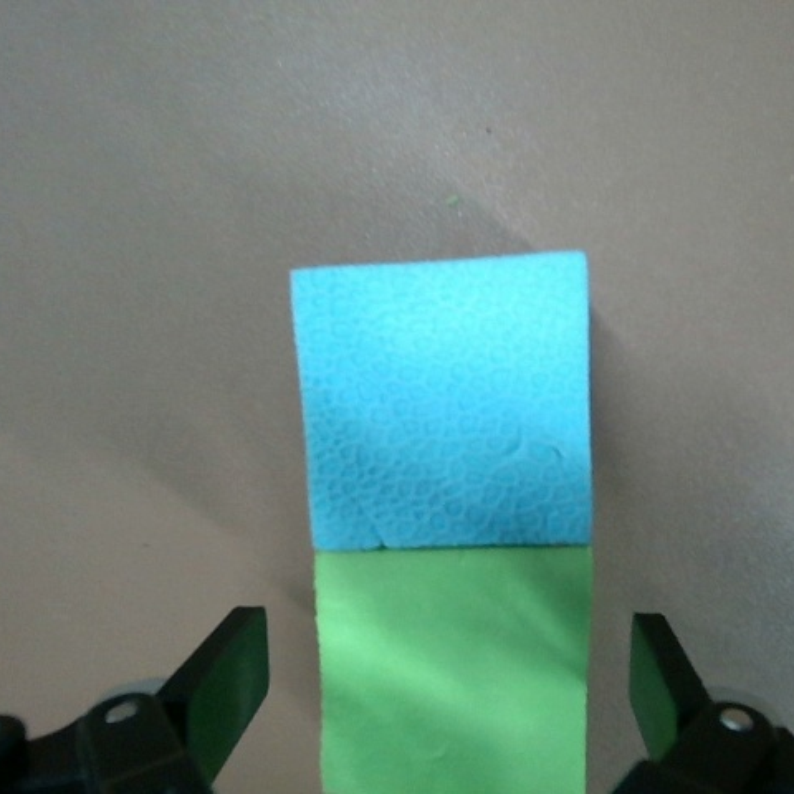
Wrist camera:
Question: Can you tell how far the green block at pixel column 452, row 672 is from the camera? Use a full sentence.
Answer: From the viewpoint of this photo, the green block at pixel column 452, row 672 is 0.139m away.

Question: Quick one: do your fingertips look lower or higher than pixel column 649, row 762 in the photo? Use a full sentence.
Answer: The fingertips are higher in the photo.

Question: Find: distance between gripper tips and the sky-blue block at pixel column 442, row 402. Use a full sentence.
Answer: Measured from the fingertips, the sky-blue block at pixel column 442, row 402 is 0.071m away.

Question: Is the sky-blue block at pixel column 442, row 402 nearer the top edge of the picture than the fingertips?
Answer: Yes.

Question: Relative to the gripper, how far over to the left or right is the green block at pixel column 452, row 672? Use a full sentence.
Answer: To be in line with the green block at pixel column 452, row 672, the fingertips should slide 0.002m to the right.

